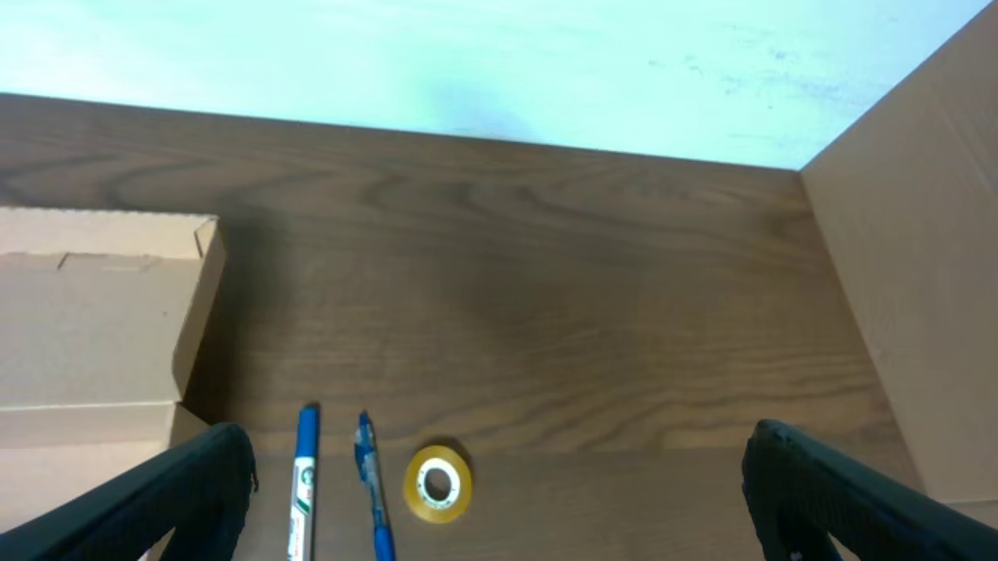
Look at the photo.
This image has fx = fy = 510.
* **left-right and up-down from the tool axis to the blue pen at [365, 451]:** Left 4.2 inches / down 9.0 inches.
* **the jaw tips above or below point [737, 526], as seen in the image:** Above.
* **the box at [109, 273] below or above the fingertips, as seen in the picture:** Above.
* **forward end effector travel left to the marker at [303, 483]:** 8.3 inches.
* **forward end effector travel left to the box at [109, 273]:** 10.5 inches.
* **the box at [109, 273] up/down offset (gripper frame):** Down 3.2 inches.
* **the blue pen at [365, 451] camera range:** 16.2 inches.
